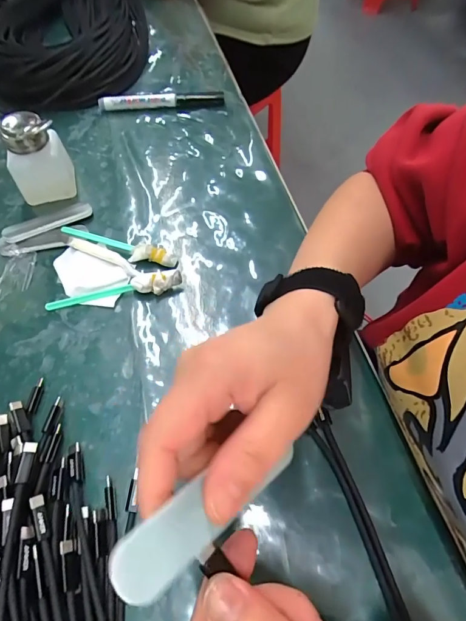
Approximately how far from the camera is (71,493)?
0.779ft

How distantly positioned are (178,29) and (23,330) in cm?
58.1

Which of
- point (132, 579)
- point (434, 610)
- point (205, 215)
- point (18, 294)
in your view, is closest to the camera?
point (132, 579)

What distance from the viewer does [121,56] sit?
49.7 cm

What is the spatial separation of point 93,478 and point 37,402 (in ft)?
0.246

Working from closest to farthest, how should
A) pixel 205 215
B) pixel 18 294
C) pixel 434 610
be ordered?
1. pixel 434 610
2. pixel 18 294
3. pixel 205 215

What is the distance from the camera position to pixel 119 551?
0.410 ft

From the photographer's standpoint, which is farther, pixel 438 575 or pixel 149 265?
pixel 149 265

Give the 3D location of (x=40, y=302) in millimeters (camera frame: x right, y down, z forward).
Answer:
(-174, -8, 318)

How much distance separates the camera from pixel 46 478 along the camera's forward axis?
24.1 cm

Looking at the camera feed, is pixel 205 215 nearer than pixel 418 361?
No

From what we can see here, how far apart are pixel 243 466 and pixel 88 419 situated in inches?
6.97

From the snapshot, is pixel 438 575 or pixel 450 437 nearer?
pixel 450 437

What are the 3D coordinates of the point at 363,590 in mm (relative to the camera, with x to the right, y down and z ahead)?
(79, 170, 230)

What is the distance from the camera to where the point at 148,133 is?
0.445 m

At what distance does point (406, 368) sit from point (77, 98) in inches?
20.05

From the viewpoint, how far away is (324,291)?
0.675 feet

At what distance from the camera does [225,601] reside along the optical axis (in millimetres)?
133

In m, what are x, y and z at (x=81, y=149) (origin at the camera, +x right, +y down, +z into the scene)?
(-0.184, -0.195, 0.419)

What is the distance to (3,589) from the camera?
0.197 meters

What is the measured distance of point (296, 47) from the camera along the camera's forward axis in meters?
1.009

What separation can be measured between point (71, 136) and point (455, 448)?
0.495m

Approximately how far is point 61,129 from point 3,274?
22.9 cm
